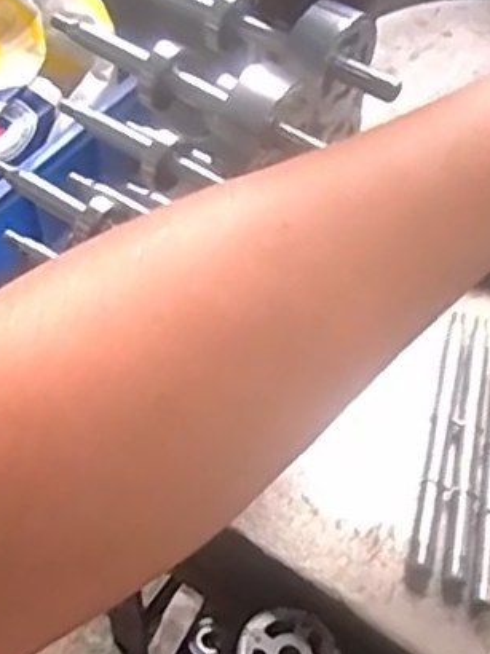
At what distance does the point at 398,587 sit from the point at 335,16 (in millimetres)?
279

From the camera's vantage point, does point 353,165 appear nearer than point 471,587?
Yes

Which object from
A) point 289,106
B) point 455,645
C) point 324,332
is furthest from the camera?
point 455,645

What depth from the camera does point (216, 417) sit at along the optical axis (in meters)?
0.243

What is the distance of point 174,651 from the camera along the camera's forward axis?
86.7cm

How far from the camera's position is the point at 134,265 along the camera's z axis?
0.251m

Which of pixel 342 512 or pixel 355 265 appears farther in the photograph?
pixel 342 512

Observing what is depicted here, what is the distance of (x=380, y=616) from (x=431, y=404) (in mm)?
119

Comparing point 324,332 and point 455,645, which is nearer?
point 324,332

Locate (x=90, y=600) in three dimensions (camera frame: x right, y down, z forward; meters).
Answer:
(-0.042, 0.073, 0.254)

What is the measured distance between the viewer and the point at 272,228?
26.7 cm

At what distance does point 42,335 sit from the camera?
9.01 inches

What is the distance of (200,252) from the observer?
0.844ft

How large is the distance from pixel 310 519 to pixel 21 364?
307 mm

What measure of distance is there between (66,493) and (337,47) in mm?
264

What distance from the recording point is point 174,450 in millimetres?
237

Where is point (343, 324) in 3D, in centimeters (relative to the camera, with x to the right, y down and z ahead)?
(2.8, -0.1, 27.5)

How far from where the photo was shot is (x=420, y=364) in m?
0.547

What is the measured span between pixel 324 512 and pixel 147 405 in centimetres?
29.2

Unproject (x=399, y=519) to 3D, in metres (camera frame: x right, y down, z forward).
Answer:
(0.080, 0.099, 0.503)

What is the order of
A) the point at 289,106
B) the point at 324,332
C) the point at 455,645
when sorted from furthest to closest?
the point at 455,645 → the point at 289,106 → the point at 324,332

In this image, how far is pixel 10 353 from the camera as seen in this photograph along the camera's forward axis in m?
0.225

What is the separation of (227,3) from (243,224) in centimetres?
22.0
